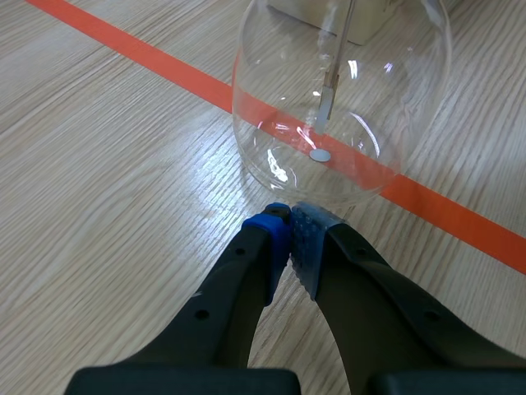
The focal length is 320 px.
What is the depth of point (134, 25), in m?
0.251
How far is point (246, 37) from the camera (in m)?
0.240
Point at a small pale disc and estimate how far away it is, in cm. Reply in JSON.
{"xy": [320, 155], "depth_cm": 18.7}
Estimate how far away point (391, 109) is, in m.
0.208
